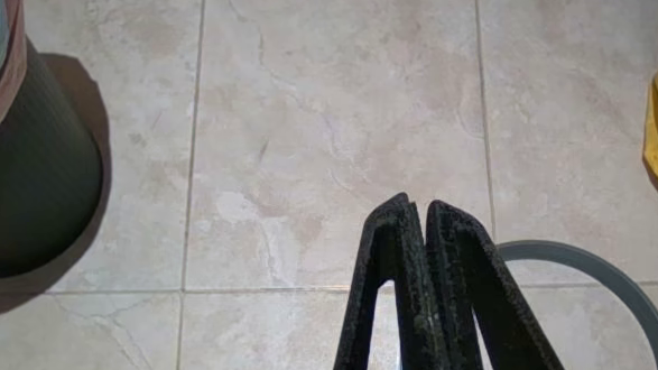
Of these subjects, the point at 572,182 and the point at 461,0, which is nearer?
the point at 572,182

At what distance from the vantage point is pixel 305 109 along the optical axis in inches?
30.29

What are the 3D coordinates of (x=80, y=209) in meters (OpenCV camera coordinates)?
(-0.245, 0.025, 0.727)

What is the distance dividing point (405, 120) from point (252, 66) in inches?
6.86

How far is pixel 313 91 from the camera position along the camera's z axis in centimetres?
77.7

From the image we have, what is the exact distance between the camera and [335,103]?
2.528 feet

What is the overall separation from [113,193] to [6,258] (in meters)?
0.120

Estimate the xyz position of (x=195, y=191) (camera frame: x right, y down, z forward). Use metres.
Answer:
(-0.135, 0.008, 0.744)

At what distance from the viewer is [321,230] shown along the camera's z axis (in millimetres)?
720

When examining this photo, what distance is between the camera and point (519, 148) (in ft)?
2.418

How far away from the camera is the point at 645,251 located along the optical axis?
68.7 centimetres

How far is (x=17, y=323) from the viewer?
0.706 m

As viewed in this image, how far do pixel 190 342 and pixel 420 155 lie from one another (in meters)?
0.296

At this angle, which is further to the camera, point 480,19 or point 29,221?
point 480,19

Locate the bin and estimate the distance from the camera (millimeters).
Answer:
[9, 183], 613 millimeters

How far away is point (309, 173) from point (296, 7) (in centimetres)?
19.7

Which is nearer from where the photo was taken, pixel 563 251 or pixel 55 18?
pixel 563 251

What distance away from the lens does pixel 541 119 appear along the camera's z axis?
2.454 feet
